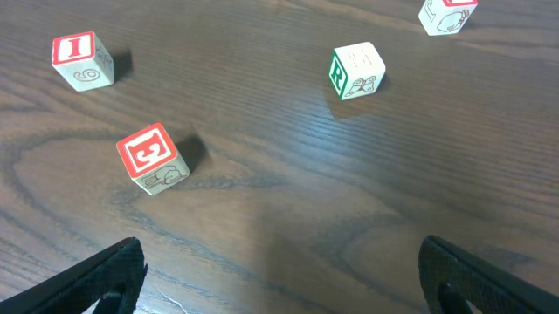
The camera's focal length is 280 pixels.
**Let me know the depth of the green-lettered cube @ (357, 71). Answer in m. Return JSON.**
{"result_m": 0.206}

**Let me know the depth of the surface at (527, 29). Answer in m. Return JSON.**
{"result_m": 0.269}

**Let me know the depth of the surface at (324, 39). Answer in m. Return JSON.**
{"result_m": 0.259}

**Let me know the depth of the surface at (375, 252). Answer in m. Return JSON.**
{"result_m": 0.177}

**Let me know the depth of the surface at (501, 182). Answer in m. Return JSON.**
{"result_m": 0.198}

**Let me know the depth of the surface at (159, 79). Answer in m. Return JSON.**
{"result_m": 0.237}

